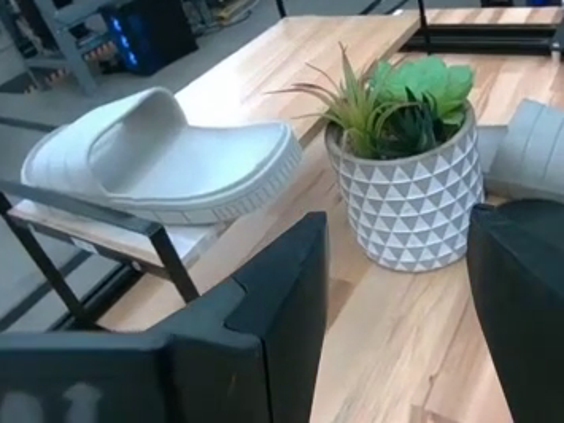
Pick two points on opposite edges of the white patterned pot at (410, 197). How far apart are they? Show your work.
True size ≈ 11.9 cm
Edge pixels: (345, 201), (481, 186)
Size in pixels = √((481 − 345)² + (201 − 186)²) = 137 px
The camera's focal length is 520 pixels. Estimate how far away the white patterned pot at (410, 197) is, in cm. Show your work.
Distance = focal length × true size / size in pixels = 520 × 11.9 / 137 = 45.2 cm
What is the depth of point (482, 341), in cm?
39.7
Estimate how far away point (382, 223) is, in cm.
44.3
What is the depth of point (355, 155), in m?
0.429
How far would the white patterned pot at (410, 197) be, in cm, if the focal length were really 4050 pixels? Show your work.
Distance = focal length × true size / size in pixels = 4050 × 11.9 / 137 = 351.8 cm
